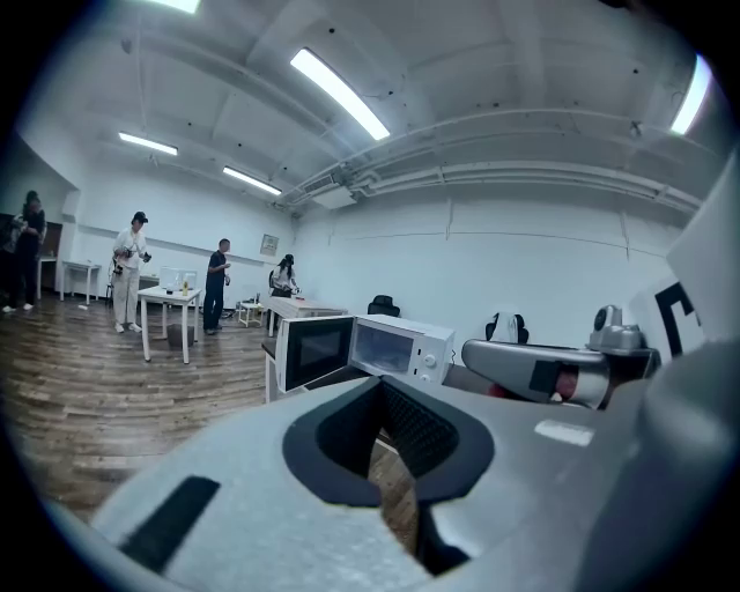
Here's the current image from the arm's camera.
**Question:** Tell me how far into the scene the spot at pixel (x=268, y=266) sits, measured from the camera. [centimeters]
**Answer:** Around 431.1 cm.

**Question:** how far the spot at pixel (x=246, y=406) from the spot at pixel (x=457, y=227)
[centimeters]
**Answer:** It comes to 312.4 cm.

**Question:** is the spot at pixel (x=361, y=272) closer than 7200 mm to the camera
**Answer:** yes

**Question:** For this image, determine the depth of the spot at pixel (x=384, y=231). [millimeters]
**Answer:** Looks like 2923 mm.

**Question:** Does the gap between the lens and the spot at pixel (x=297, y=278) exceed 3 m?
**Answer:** yes

